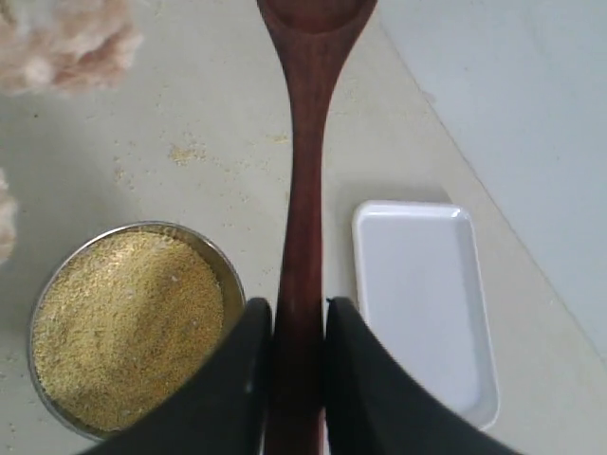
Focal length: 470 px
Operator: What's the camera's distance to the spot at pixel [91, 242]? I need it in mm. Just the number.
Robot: 289
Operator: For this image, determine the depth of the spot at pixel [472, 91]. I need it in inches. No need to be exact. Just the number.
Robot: 22
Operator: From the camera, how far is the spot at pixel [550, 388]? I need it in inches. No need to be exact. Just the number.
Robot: 25
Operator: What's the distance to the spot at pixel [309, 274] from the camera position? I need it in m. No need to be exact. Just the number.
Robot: 0.10
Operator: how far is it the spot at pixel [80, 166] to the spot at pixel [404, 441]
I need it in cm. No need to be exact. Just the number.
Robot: 35
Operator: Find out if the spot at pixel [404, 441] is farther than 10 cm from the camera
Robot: No.
